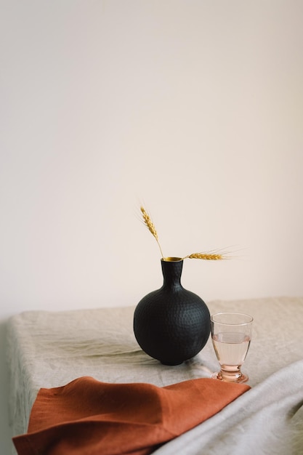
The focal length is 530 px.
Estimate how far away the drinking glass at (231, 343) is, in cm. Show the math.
Edge pixels: (232, 312), (226, 381)
True size: about 13.8 cm
Size in pixels = sqrt((232 - 226)^2 + (381 - 312)^2) = 69 px
Distance from the camera = focal length * true size / size in pixels = 530 * 13.8 / 69 = 106.0 cm
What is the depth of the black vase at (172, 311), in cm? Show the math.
Edge pixels: (172, 257), (172, 365)
True size: about 22.4 cm
Size in pixels = 365 - 257 = 108 px
Distance from the camera = focal length * true size / size in pixels = 530 * 22.4 / 108 = 109.9 cm
